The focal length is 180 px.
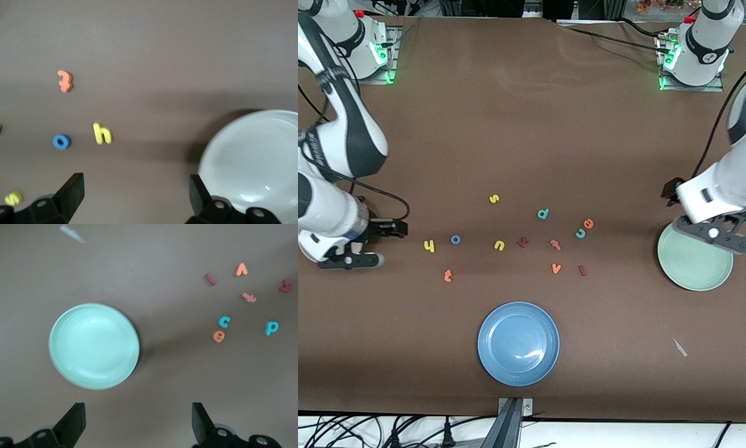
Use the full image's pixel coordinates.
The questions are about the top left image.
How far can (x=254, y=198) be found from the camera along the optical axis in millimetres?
294

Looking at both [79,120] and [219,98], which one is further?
[79,120]

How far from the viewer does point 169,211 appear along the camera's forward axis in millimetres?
312

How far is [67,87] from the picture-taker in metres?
0.265

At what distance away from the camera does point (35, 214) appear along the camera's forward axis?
0.094 meters

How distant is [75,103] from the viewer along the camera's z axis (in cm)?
28.0

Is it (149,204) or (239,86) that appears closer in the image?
(239,86)

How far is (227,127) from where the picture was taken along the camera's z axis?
0.253 metres

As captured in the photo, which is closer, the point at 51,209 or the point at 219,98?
the point at 51,209

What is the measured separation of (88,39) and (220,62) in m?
0.191

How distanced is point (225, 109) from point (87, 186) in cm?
26.2

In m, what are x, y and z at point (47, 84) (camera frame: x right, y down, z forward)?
(-0.158, -0.044, 0.275)

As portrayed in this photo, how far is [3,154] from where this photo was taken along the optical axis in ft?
1.007

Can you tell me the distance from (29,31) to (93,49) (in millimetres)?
96

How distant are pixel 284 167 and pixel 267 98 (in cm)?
11.4

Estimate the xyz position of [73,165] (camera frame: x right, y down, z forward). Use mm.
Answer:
(-130, 89, 304)

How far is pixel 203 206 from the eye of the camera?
11.2 cm
